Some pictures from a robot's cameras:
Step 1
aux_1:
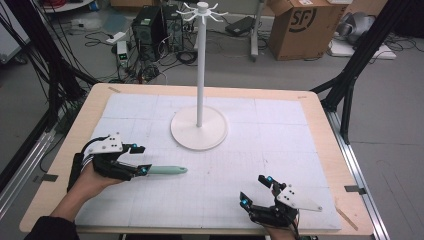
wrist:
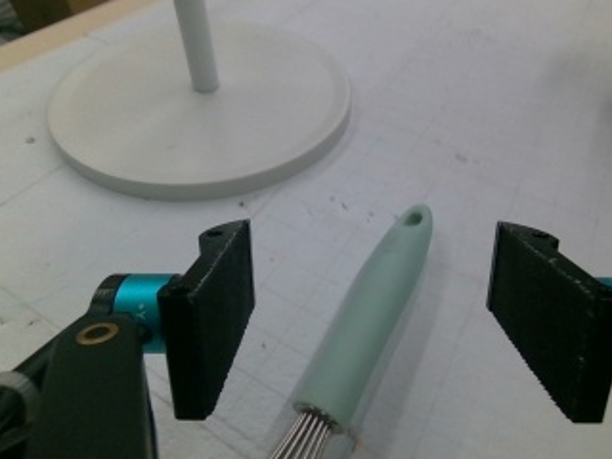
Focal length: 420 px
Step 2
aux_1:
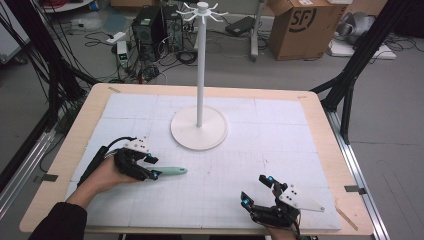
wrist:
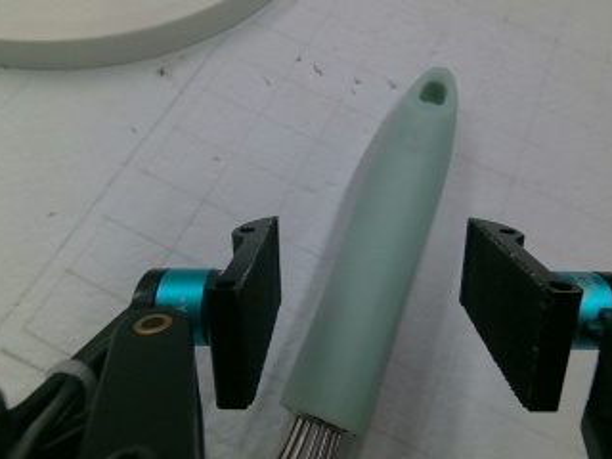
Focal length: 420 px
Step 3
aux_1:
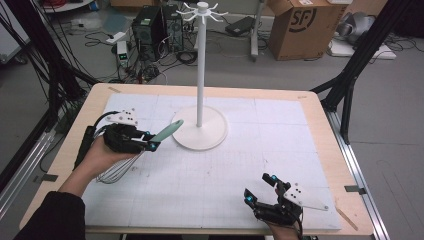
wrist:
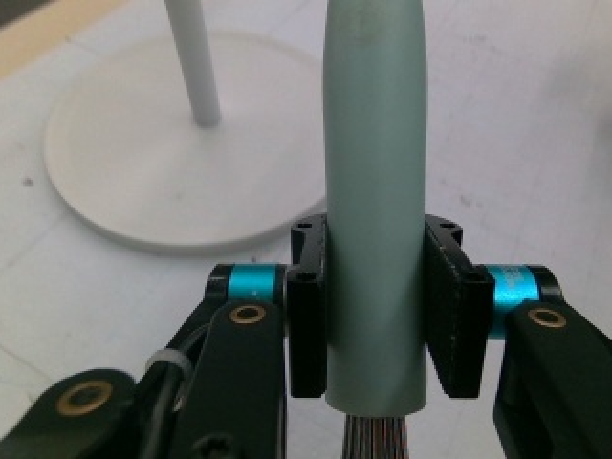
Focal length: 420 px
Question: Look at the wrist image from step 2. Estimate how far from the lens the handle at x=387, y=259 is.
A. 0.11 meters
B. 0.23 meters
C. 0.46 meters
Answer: A

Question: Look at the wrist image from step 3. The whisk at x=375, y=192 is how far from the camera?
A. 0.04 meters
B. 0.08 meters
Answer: B

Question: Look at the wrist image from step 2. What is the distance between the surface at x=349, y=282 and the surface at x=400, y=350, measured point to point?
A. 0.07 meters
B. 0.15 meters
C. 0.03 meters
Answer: C

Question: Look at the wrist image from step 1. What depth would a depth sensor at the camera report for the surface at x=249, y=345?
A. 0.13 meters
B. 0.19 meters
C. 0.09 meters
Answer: B

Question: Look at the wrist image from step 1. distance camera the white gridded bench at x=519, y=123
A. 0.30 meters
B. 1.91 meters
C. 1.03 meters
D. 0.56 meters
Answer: A

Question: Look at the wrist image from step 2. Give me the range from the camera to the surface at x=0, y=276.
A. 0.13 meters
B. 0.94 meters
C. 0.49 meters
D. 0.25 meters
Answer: A

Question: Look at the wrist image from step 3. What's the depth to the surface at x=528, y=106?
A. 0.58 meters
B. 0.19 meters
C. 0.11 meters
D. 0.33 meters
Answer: D

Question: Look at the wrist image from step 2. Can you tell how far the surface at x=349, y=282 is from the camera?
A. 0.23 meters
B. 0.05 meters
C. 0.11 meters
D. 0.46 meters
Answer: C

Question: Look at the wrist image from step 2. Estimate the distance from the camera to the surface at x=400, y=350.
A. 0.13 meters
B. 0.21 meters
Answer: A

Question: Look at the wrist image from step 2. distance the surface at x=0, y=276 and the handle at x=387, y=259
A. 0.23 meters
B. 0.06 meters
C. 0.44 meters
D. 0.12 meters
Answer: D

